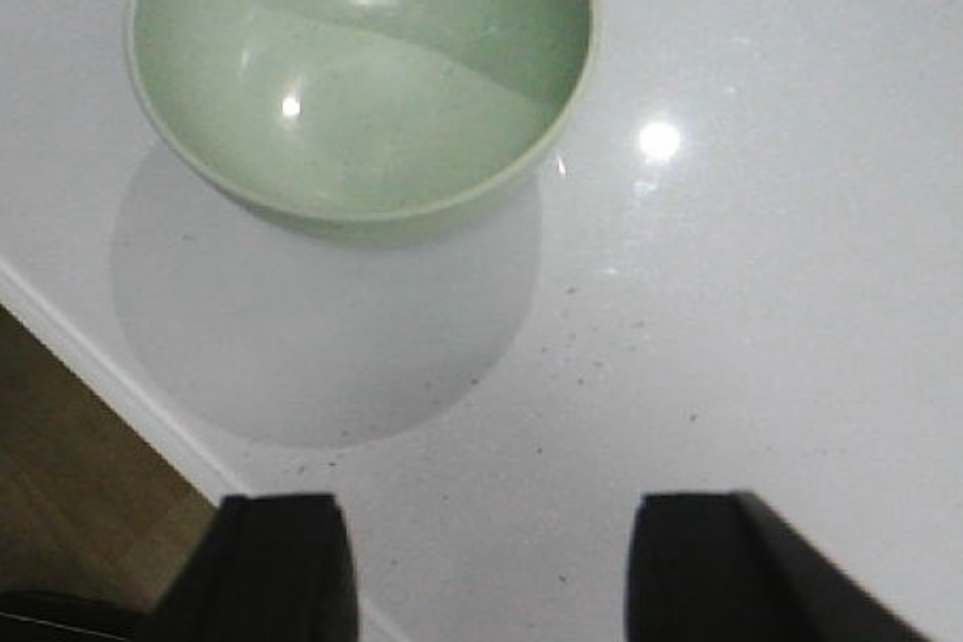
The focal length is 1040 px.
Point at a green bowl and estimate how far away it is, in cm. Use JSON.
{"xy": [362, 11], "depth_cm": 34.4}
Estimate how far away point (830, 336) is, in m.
0.32
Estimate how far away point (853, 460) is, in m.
0.30
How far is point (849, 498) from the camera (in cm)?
29.4
